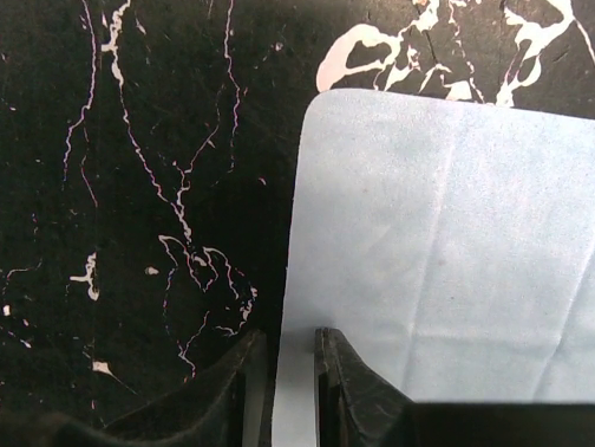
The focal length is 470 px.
Check whether the light blue cloth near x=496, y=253 sits less than 3 cm away from the jaw tips. Yes or no? -> no
